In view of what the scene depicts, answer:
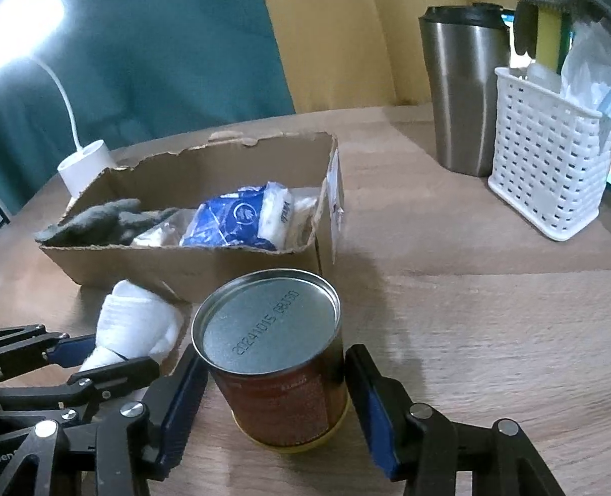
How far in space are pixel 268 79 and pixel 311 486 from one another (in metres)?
0.504

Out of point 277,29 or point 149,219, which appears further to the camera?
point 277,29

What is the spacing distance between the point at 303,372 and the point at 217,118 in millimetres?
513

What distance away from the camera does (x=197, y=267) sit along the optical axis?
17.6 cm

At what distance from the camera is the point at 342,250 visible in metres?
0.236

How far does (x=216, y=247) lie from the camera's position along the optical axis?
0.156 meters

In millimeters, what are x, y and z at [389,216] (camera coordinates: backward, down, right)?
(-255, -27, 71)

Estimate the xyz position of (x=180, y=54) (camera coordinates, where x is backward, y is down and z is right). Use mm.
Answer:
(-402, -319, -191)

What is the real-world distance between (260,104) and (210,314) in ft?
1.492

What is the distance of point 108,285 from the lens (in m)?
0.234

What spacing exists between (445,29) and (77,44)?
1.910ft

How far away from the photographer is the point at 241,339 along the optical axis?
9.8 centimetres

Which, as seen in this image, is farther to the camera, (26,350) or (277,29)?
(277,29)

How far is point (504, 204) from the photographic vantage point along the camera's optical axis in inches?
9.45

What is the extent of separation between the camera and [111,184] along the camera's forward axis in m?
0.296

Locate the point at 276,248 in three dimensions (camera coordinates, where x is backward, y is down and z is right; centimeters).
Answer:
(-17.5, 0.0, -1.6)

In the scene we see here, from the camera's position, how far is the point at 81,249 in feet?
0.621

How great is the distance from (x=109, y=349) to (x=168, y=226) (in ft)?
0.349

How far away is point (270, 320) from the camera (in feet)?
0.338

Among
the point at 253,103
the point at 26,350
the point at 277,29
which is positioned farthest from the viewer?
the point at 253,103

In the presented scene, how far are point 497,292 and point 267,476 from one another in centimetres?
18.1

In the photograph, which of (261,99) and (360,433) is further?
(261,99)

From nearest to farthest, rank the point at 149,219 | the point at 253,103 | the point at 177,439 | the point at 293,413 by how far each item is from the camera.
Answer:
the point at 177,439
the point at 293,413
the point at 149,219
the point at 253,103
